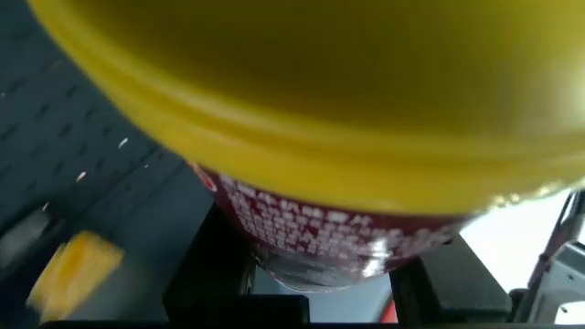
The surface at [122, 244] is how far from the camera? 321 mm
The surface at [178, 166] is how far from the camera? 364 mm
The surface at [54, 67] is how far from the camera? 196 mm
